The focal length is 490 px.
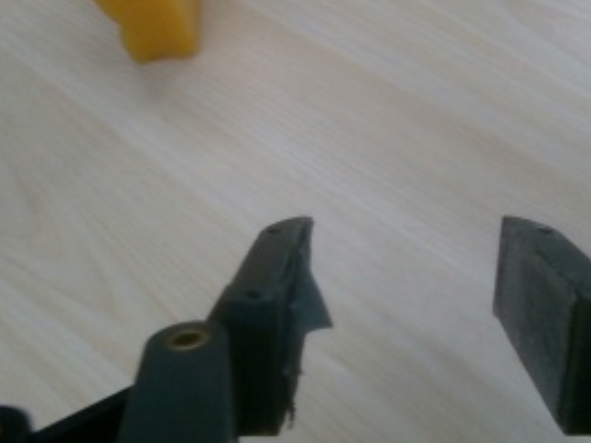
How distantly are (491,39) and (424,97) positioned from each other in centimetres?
4.1

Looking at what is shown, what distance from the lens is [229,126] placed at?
0.202m

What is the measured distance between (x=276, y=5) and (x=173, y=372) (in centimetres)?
20.0

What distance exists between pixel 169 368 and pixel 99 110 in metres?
0.182

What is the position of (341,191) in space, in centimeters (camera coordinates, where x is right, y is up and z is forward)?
(1.7, 1.1, 18.0)

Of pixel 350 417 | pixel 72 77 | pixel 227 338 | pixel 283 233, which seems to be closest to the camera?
pixel 227 338

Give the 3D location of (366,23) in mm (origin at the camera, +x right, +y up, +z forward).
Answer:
(31, 87, 210)

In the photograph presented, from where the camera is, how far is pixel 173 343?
6.9cm

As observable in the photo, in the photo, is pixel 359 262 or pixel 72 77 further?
pixel 72 77

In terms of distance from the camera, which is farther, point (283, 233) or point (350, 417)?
point (350, 417)

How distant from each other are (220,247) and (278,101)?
0.065 m

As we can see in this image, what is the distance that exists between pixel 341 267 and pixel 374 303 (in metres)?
0.017

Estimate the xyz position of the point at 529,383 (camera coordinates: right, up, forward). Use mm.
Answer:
(72, -50, 141)

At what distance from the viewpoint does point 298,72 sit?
0.677ft

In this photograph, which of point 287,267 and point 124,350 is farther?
point 124,350

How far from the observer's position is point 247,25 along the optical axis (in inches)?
8.76

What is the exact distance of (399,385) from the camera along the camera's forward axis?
149mm

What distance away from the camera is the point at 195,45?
219 mm

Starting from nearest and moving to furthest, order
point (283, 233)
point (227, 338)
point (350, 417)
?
point (227, 338) < point (283, 233) < point (350, 417)

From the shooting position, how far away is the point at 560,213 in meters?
0.160

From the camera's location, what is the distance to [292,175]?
0.614 ft

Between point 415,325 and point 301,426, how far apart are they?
48 millimetres

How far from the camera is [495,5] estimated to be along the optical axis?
200mm
